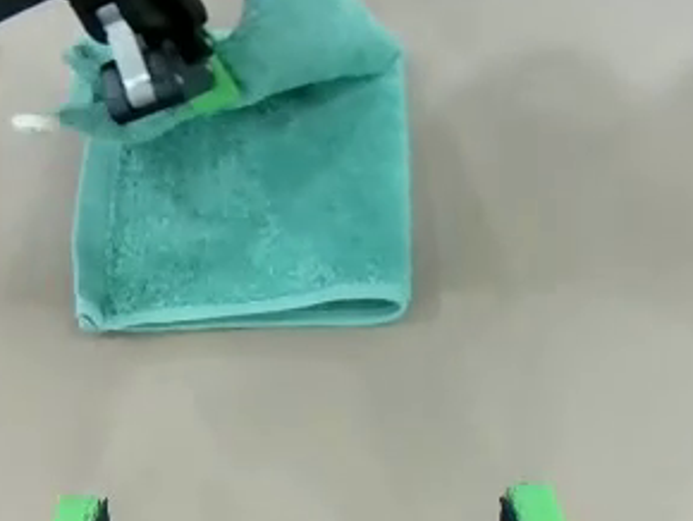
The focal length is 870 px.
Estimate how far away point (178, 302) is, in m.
0.42
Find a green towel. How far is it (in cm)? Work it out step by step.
Pixel: (256, 213)
Edges: (88, 145), (408, 132)
Apparent size = sqrt((408 - 88)**2 + (145 - 132)**2) = 320 px
Real size ~ 17.4 cm
Depth = focal length * real size / apparent size = 870 * 17.4 / 320 = 47.3 cm
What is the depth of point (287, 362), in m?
0.41
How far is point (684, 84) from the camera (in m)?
0.47
